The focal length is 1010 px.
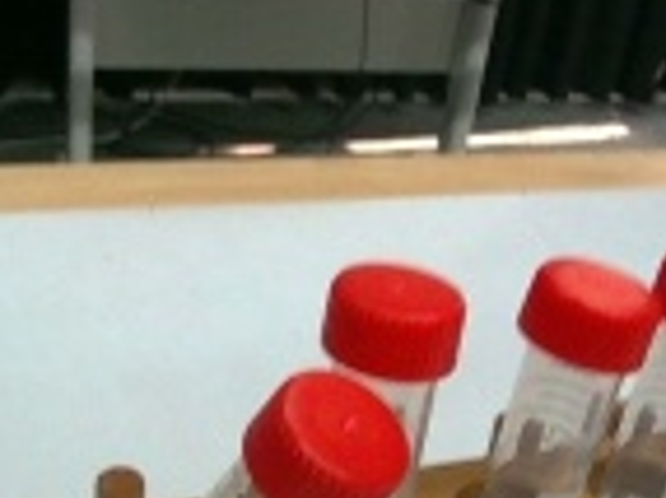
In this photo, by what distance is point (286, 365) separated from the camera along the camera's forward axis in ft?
1.212

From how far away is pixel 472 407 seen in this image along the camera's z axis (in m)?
0.363

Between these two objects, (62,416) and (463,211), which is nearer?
(62,416)

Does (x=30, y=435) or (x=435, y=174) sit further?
(x=435, y=174)

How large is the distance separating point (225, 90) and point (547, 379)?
2285 millimetres

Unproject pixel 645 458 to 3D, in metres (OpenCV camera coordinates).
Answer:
(0.057, 0.039, 0.188)

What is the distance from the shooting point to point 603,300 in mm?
162

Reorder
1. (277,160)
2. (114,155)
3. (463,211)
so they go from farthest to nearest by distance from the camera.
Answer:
(114,155) → (277,160) → (463,211)

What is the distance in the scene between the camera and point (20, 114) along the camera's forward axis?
7.086 feet

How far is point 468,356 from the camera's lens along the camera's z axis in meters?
0.392

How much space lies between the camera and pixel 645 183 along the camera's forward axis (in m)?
0.635

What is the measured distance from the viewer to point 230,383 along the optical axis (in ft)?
1.162

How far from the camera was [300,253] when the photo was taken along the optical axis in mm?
448

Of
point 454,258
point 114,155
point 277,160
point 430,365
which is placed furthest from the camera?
point 114,155

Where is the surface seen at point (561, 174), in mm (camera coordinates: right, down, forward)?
(138, -45, 631)

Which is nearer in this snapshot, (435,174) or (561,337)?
(561,337)

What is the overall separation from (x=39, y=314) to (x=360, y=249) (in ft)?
0.501

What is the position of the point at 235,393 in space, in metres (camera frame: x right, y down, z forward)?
(-0.034, 0.050, 0.349)

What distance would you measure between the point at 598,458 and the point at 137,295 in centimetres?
23.3

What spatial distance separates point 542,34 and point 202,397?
2.341 m

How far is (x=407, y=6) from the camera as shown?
193.7 cm

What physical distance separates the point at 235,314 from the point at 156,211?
0.093m

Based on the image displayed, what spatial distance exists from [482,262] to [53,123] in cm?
181.5
